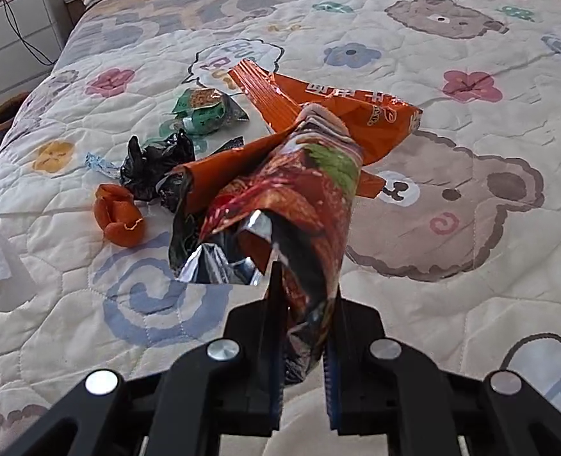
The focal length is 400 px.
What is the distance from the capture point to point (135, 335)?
259 millimetres

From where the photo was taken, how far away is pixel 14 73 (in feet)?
4.90

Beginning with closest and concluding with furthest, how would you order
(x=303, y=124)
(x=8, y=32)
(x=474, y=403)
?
(x=474, y=403) < (x=303, y=124) < (x=8, y=32)

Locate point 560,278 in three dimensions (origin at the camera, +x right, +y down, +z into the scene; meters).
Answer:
(0.205, 0.045, 0.237)

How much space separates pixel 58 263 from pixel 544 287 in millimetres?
392

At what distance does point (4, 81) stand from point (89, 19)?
0.93 metres

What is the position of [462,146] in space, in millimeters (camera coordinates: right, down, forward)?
(178, -76, 350)

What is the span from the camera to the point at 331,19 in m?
0.64

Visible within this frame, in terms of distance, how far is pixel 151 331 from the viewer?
0.26 metres

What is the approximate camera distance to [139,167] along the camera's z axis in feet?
1.14

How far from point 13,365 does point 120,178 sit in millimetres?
199

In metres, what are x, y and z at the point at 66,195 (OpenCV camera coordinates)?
(-0.225, -0.027, 0.368)

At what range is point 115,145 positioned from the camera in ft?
1.43

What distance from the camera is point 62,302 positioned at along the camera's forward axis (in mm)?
282

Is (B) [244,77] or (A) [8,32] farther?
(A) [8,32]

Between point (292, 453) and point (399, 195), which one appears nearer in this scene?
point (292, 453)

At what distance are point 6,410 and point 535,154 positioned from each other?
1.664ft

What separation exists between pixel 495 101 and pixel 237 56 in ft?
1.25

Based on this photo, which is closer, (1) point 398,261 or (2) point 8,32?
(1) point 398,261

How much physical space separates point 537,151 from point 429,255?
0.598 feet

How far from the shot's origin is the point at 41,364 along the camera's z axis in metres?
0.24

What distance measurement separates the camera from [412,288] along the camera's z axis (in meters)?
0.26

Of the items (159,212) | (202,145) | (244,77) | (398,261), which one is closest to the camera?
(244,77)
